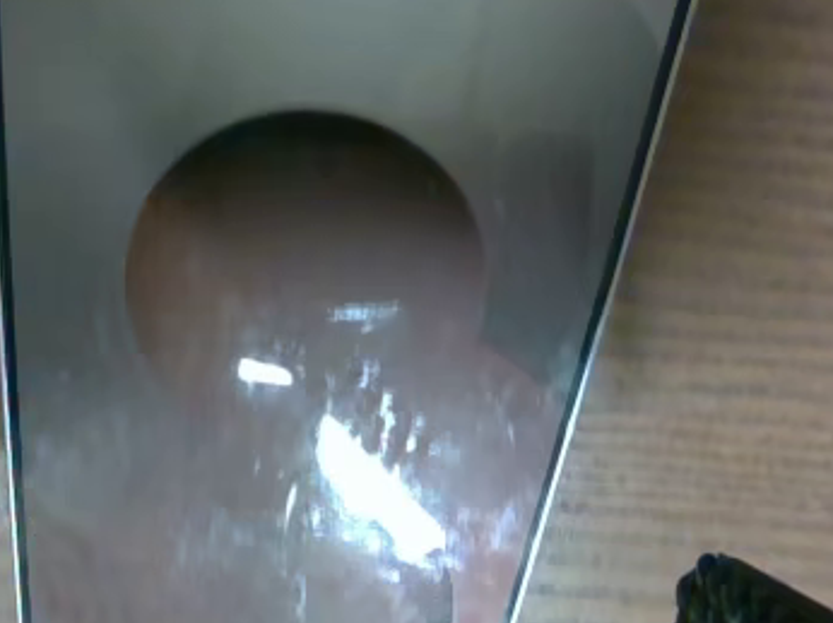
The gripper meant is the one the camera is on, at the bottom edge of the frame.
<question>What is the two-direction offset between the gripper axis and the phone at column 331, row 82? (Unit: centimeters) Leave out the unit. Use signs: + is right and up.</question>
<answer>0.3, 5.8</answer>
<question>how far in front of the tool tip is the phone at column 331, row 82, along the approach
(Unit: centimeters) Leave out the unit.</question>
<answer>2.3</answer>
